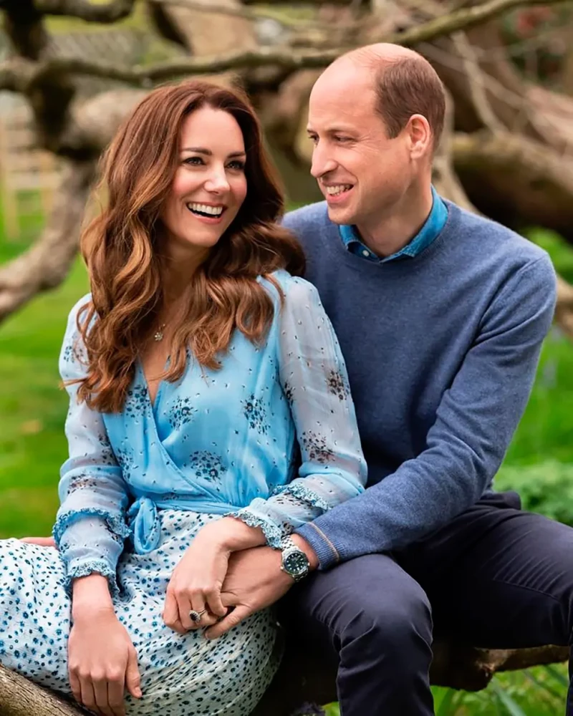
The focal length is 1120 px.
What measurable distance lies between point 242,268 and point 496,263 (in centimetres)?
52

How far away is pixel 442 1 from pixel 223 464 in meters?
4.21

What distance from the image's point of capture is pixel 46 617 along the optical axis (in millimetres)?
2002

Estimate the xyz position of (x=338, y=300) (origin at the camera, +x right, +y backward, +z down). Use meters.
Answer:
(0.11, -2.44, -0.13)

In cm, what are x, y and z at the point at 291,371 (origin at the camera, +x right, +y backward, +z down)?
(1, -219, 3)

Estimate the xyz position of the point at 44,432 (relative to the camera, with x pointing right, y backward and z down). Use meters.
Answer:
(-1.24, -5.77, 0.38)

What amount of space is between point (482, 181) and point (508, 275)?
3.76 m

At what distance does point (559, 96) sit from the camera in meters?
6.86

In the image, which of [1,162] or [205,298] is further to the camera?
[1,162]

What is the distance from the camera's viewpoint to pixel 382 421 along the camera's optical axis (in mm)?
2375

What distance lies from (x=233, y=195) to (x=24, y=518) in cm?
269

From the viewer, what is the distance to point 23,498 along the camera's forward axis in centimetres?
485

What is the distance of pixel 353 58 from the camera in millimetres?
2332

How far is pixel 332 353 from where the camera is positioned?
2.22 m

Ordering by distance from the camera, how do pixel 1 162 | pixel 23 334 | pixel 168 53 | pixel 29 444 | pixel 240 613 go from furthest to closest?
pixel 1 162
pixel 168 53
pixel 23 334
pixel 29 444
pixel 240 613

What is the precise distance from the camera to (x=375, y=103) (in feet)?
7.54

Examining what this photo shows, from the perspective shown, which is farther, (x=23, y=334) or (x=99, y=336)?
(x=23, y=334)

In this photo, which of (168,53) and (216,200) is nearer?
(216,200)

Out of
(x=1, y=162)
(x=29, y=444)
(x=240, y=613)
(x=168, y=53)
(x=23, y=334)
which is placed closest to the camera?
(x=240, y=613)

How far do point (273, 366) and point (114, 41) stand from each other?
9775mm

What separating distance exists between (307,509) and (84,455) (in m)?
0.47

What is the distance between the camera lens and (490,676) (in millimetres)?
2439

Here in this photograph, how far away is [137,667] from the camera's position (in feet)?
6.47
